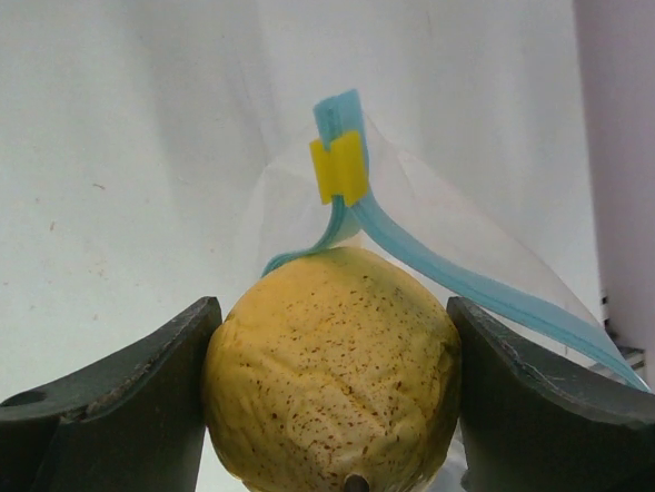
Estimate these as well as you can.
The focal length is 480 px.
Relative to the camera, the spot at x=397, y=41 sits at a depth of 44.4 centimetres.
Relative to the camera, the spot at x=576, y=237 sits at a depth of 57.0 centimetres.
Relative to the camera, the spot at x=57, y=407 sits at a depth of 7.1 centimetres.
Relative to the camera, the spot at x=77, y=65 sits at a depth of 31.3 centimetres.
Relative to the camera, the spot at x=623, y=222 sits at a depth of 63.1 centimetres.
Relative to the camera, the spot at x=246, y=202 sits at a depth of 36.6 centimetres.
